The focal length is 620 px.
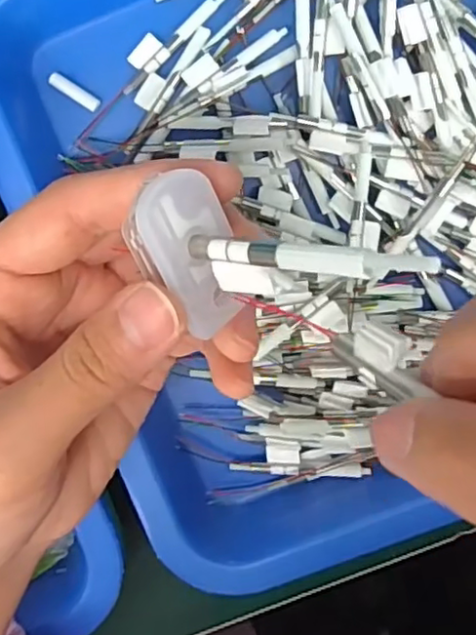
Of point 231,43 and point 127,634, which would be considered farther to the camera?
point 127,634

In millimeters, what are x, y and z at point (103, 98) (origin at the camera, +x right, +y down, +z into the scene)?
(-55, -91, 246)

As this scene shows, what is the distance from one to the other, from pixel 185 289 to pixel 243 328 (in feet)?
0.074

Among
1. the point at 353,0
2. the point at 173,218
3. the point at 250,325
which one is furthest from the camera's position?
the point at 353,0

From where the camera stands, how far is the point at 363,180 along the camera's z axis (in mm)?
247

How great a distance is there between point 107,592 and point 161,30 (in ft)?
0.738

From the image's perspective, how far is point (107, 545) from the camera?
25.1 centimetres

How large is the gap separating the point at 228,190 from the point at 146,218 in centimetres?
2.3

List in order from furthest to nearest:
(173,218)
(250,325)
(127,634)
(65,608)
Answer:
1. (127,634)
2. (65,608)
3. (250,325)
4. (173,218)

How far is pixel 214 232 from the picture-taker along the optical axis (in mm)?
141

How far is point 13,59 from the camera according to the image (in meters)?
0.242

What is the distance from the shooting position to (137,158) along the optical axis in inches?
9.81

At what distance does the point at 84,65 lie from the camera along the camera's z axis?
0.244m

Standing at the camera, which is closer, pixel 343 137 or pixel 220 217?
pixel 220 217

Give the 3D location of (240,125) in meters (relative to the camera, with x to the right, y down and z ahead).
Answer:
(0.001, -0.076, 0.240)

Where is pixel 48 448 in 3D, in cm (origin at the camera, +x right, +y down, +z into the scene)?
(-4.2, 2.8, 13.9)

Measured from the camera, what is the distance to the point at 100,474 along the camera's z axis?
0.191 meters

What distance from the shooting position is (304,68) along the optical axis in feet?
0.780

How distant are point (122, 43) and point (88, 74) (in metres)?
0.019

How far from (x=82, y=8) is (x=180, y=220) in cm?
16.2

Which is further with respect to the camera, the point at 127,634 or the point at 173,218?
the point at 127,634

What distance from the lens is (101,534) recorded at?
248mm

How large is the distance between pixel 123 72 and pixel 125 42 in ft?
0.040
